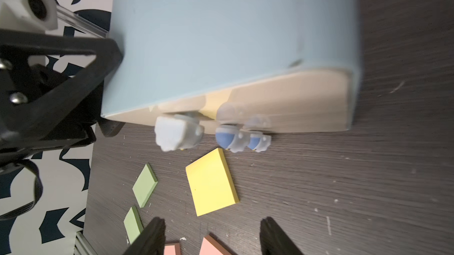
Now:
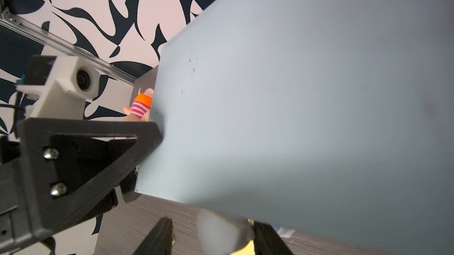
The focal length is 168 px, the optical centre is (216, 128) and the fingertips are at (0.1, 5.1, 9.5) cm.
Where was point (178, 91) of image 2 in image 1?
[132, 10]
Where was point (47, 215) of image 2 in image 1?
[11, 119]
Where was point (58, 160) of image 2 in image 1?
[14, 73]
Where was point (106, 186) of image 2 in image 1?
[68, 98]
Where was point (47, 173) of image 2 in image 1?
[3, 82]
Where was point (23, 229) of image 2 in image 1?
out of view
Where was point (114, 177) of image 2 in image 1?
[76, 90]
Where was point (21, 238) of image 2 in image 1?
out of view
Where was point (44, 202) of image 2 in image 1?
[4, 107]
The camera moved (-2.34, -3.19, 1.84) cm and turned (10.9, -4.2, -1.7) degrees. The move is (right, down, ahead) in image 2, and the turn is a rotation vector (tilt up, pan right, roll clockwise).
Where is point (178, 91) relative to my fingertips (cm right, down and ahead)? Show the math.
In image 1: (132, 10)
Lens distortion: small, but non-square pixels can throw off triangulation
Depth by eye ≈ 12.7 cm
Right of the camera ≈ -2.8 cm
Down from the camera ≈ -2.6 cm
From the fingertips = (right, down, depth) − fingertips = (-2.8, -2.6, 12.7) − (0.1, 5.1, 9.5) = (-2.9, -7.7, 3.2) cm
Between the fingers? no
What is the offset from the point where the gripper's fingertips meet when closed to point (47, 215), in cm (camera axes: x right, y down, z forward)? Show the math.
In image 1: (11, 119)
Lens distortion: small, but non-square pixels can throw off triangulation
Depth by eye ≈ 8.6 cm
Right of the camera ≈ -8.6 cm
Down from the camera ≈ 4.1 cm
From the fingertips = (right, down, depth) − fingertips = (-8.6, 4.1, 8.6) − (0.1, 5.1, 9.5) = (-8.7, -1.0, -0.9) cm
Between the fingers? no
